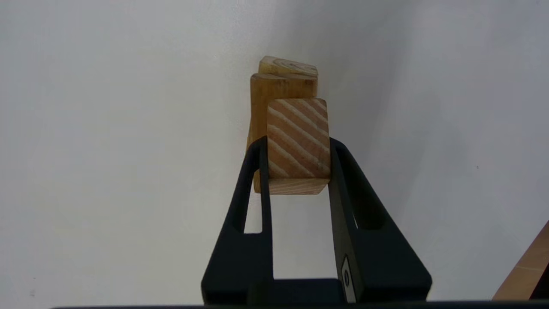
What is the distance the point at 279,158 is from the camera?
10.8 cm

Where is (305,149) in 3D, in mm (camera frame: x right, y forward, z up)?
(10, 109, 3)

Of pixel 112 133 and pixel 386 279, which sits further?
pixel 112 133

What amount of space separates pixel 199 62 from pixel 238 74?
0.024m

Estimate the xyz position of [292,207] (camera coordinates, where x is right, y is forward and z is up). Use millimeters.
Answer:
(10, 201, -36)

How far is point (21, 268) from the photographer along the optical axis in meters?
0.257

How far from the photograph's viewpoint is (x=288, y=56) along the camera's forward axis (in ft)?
0.504

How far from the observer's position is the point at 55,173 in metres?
0.203

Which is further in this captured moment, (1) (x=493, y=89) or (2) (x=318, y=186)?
(1) (x=493, y=89)

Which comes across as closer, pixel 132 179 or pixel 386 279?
pixel 386 279

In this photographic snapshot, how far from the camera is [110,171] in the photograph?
0.199 meters

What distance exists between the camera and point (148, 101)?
0.172 metres

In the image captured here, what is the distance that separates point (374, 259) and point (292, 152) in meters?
0.052

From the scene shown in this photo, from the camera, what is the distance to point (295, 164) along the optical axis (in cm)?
10.8

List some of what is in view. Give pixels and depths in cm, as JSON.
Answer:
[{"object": "triangular building blocks", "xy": [297, 146], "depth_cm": 10.9}, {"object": "rectangular building blocks", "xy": [260, 103], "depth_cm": 12.1}, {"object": "arched building blocks", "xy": [288, 66], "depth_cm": 12.6}]

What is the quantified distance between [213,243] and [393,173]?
147 mm

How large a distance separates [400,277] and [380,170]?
0.126 m

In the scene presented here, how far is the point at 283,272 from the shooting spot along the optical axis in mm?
233
